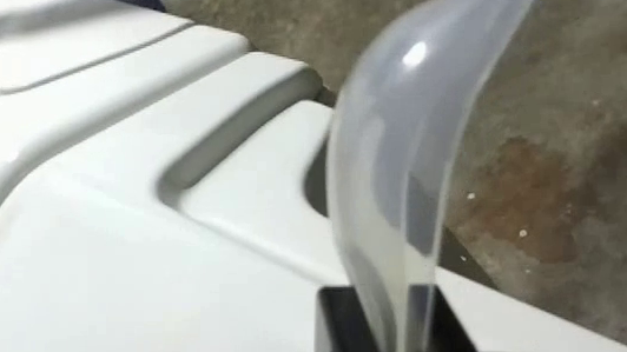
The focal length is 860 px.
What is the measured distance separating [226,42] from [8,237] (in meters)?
0.193

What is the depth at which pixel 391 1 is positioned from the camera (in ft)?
6.014

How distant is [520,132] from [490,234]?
193 millimetres

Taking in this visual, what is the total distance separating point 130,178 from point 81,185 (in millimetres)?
28

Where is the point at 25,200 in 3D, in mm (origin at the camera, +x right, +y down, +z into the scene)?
(-154, 13, 450)

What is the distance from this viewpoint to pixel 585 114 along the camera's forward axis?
143.4cm

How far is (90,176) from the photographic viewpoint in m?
0.438

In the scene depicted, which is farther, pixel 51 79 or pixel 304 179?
pixel 51 79

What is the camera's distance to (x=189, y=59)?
21.28 inches

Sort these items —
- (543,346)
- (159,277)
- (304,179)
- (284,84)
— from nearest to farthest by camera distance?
(543,346) < (159,277) < (304,179) < (284,84)

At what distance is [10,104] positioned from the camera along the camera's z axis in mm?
532

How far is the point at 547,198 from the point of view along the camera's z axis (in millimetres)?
1376

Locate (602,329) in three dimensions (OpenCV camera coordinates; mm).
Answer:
(393, 212, 1220)

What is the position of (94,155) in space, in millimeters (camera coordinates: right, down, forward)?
(-118, -11, 457)

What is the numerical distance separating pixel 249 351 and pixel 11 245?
179 millimetres

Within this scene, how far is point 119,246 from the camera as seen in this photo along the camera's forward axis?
0.389 metres

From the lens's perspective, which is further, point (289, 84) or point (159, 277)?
point (289, 84)

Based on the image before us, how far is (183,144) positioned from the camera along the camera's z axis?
449 millimetres

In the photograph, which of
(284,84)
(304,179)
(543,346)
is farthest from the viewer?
(284,84)

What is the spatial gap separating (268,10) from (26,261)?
1666mm

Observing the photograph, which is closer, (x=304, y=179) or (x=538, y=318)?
(x=538, y=318)

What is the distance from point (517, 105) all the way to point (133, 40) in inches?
40.78

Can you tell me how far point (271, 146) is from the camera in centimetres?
46.0
